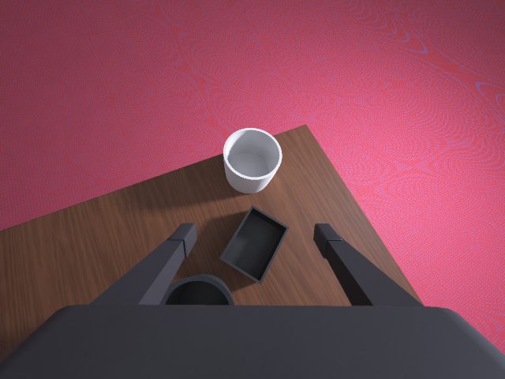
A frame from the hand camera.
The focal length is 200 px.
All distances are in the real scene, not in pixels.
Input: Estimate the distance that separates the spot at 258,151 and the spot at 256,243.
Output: 15.6 centimeters
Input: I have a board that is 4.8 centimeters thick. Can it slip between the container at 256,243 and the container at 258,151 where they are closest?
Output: no
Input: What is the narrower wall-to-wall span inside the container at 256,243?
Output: 5.8 centimeters
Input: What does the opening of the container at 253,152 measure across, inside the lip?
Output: 7.8 centimeters
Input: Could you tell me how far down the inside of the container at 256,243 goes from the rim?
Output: 2.8 centimeters
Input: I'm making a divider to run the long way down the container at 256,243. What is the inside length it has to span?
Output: 8.1 centimeters
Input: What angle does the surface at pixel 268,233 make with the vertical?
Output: 90 degrees
